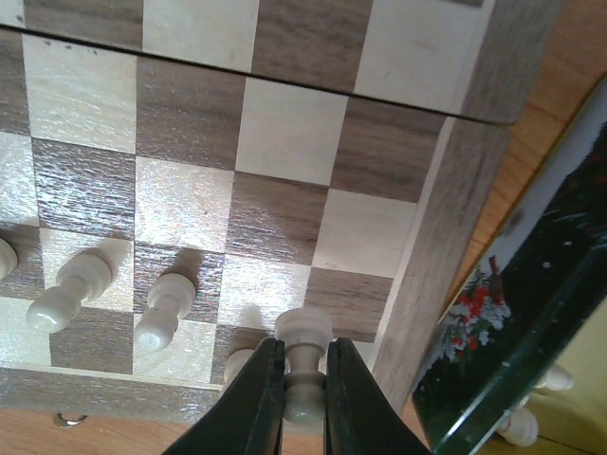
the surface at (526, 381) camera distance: 0.119 m
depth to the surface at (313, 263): 0.131 m
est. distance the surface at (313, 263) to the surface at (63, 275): 0.081 m
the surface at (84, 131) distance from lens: 0.110 m
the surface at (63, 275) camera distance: 0.117 m
